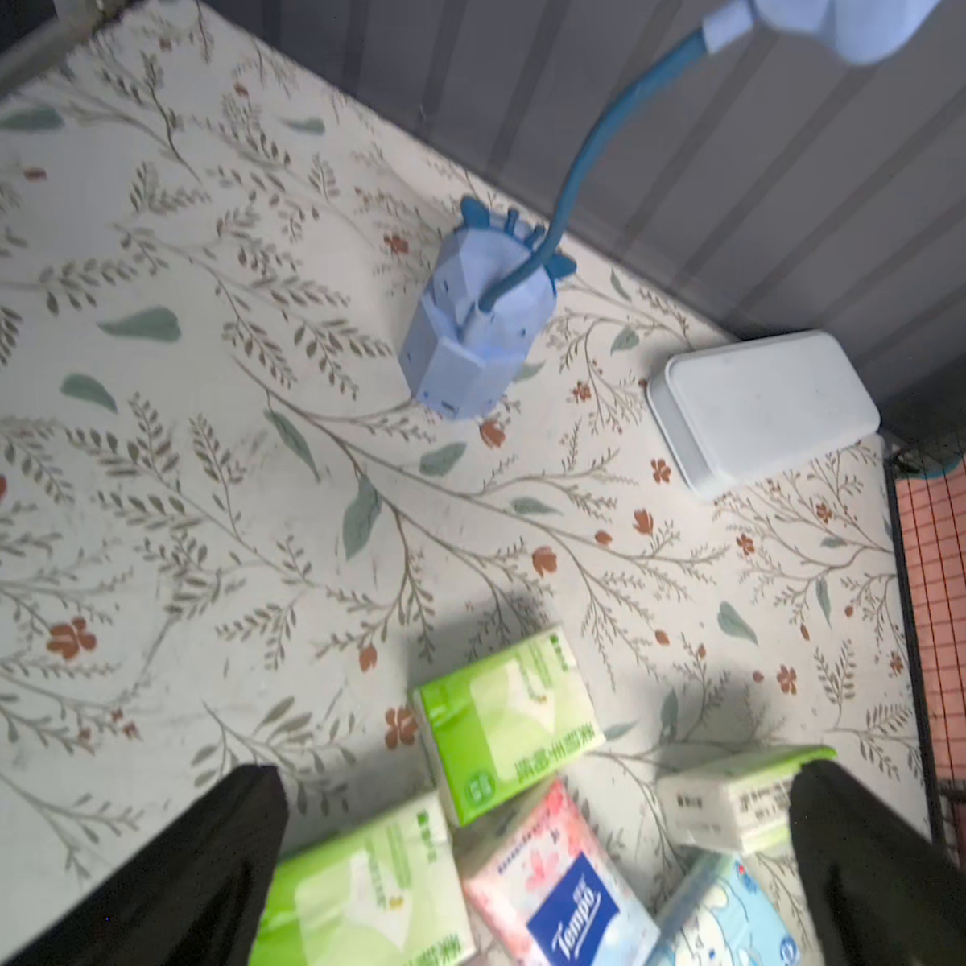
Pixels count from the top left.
Left/right direction to push the green packet at (509, 722) to the pale blue packet at (719, 923): right.
Toward the pale blue packet at (719, 923), the green packet at (509, 722) must move in the image in this vertical direction: down.
